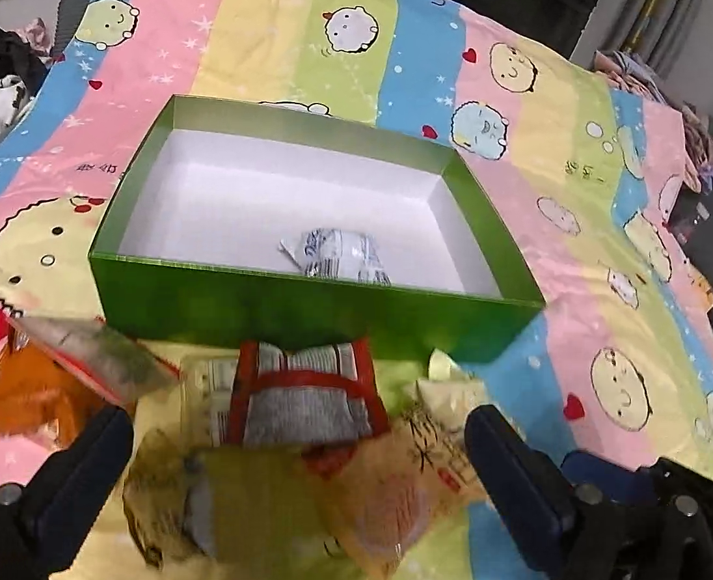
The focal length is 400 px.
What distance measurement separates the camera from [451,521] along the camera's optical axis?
204 millimetres

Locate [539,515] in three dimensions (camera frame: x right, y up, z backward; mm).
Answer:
(41, -47, -69)

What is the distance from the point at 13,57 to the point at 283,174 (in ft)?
1.35

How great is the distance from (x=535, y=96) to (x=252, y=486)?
686mm

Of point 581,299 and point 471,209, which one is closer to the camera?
point 471,209

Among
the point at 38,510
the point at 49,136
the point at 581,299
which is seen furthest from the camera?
the point at 581,299

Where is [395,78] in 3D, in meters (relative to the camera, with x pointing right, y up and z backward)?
(0.063, 0.300, -0.512)

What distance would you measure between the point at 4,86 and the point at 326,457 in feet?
1.77

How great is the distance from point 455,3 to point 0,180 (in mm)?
686

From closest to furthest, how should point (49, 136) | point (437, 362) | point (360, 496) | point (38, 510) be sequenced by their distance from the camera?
point (38, 510) < point (360, 496) < point (437, 362) < point (49, 136)

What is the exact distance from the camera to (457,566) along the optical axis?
0.608ft

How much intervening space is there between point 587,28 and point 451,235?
4.761ft

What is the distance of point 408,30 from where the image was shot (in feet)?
1.61

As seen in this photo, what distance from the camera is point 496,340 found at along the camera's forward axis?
0.867 feet

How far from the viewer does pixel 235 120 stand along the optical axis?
313 millimetres

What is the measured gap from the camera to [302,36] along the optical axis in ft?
1.48

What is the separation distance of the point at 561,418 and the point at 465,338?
0.410 ft

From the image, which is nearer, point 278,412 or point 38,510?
point 38,510

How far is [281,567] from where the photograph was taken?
161 millimetres

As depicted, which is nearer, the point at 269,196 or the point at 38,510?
the point at 38,510

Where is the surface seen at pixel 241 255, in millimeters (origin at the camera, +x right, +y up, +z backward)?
(-85, 26, -285)

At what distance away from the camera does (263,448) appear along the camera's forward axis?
0.19 meters

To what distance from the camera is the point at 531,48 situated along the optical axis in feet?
1.89
